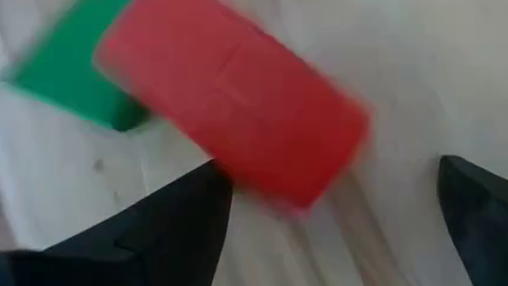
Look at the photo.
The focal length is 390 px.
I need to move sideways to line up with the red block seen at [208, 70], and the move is 30 mm left.
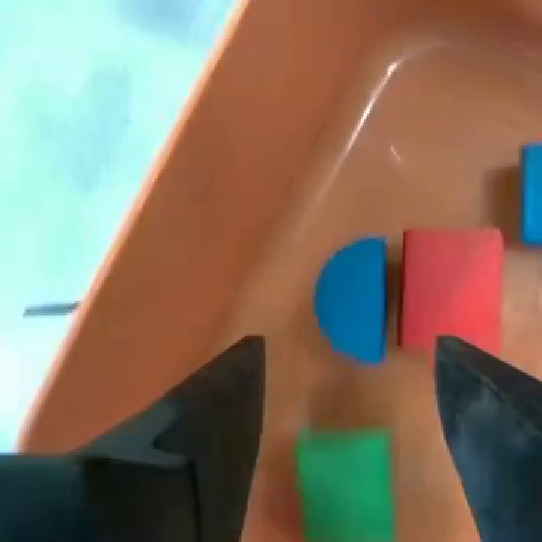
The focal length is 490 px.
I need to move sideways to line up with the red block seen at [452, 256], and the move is 28 mm right.
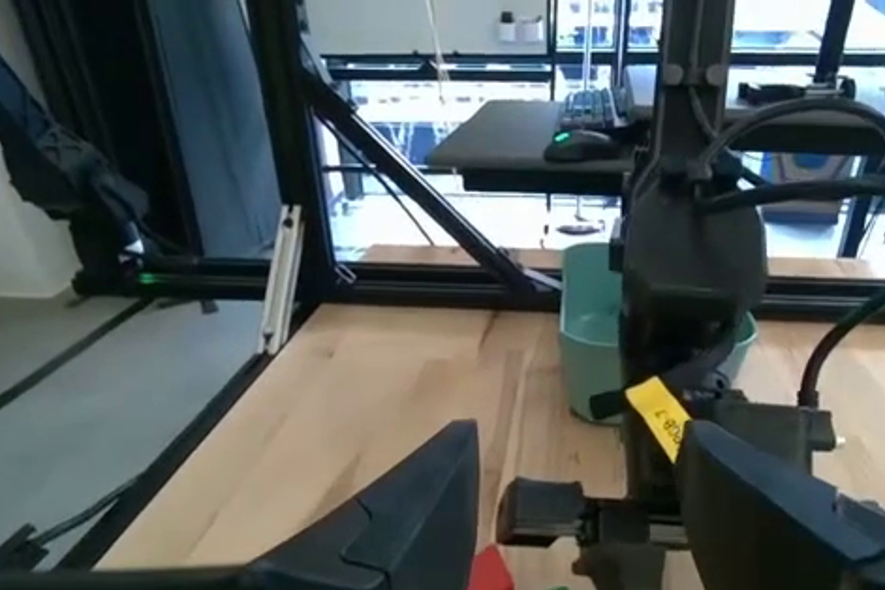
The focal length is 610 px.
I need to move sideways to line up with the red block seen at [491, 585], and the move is 30 mm left.
